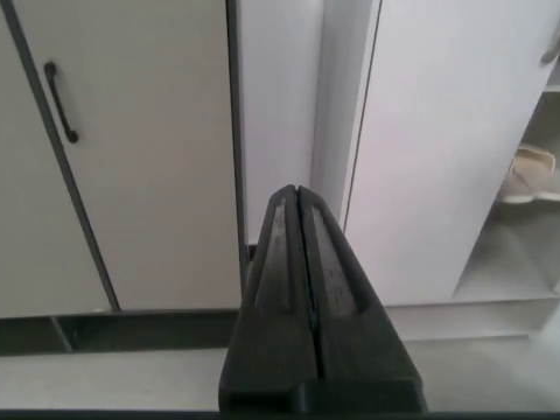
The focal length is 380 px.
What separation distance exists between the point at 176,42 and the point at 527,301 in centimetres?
92.5

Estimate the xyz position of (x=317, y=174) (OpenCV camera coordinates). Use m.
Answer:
(0.080, -0.076, 0.824)

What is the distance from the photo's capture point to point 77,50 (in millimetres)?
458

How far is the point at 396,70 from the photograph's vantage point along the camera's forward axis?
51.6 cm

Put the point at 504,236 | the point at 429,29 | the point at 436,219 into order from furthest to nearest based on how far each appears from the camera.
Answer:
1. the point at 504,236
2. the point at 436,219
3. the point at 429,29

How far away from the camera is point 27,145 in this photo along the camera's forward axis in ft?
1.709

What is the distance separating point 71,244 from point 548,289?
3.114 ft

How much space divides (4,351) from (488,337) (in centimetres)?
109.4

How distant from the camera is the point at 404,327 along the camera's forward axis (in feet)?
2.867

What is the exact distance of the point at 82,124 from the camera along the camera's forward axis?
51.2cm

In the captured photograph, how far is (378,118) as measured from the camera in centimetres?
55.3

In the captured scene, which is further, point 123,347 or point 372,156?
point 123,347

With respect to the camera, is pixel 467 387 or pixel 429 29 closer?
pixel 429 29

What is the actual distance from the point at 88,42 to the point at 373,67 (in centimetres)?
36.2

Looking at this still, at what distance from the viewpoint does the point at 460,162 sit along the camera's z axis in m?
0.608

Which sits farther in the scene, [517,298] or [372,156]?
[517,298]

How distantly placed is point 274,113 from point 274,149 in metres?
0.086

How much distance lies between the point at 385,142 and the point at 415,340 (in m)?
0.507

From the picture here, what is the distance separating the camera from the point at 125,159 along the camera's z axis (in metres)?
0.548

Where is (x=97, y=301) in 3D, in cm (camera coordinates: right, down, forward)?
(-34.8, 17.5, 70.9)

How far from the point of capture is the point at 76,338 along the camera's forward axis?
2.631 feet

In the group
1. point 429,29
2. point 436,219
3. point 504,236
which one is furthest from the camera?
point 504,236

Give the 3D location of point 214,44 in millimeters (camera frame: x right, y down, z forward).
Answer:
(-82, -205, 472)
